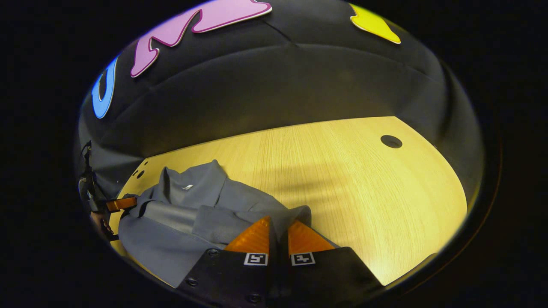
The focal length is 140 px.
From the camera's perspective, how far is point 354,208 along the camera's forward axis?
5.99 inches

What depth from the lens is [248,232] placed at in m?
0.096

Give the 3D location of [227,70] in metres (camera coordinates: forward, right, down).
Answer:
(0.202, -0.091, -0.191)

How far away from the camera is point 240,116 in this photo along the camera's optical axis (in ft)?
1.031

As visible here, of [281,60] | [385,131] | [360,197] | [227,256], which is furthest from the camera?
[385,131]

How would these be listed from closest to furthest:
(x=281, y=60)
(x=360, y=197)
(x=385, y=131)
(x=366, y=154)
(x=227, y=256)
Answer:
(x=227, y=256)
(x=360, y=197)
(x=281, y=60)
(x=366, y=154)
(x=385, y=131)

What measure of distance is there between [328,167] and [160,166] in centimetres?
51.9

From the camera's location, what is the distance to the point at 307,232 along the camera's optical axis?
0.095 meters

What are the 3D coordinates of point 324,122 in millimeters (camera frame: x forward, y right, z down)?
(341, 134, -108)

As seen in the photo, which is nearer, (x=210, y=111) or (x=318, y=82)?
(x=318, y=82)

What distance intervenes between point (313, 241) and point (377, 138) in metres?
0.293

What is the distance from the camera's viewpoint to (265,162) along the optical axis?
0.267 m

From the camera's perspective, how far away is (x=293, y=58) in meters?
0.188

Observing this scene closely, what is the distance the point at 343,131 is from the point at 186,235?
39.2 cm

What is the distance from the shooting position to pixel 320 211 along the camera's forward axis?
166 mm

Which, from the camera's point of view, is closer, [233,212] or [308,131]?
[233,212]

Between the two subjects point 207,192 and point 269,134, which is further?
point 269,134

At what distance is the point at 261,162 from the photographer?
0.271m

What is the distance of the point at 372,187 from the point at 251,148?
0.262 m

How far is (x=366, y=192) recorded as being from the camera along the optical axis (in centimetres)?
16.5

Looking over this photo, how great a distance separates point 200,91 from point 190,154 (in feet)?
0.719

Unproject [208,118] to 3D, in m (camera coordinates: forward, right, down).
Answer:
(0.307, -0.168, -0.113)

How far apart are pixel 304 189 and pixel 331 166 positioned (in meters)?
0.069
